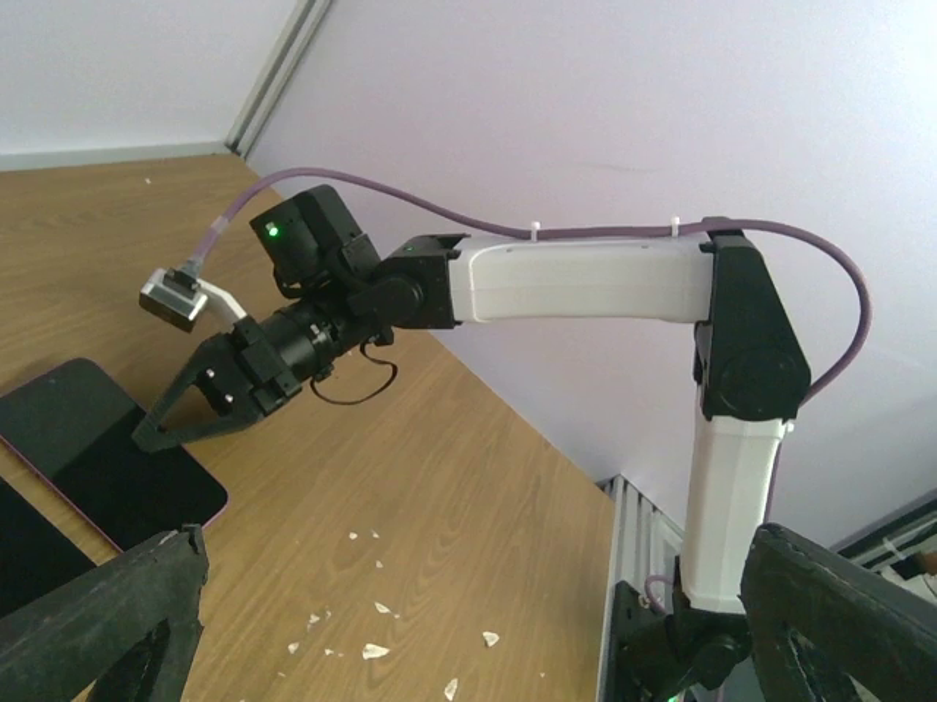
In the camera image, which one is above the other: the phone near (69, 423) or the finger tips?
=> The phone near (69, 423) appears above the finger tips in the camera image.
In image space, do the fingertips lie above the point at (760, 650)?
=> Yes.
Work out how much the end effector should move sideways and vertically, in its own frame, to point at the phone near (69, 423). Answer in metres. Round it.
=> Go 0.26 m left and 0.13 m down.
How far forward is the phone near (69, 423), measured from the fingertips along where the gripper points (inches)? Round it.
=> Roughly 10 in ahead of the tips.
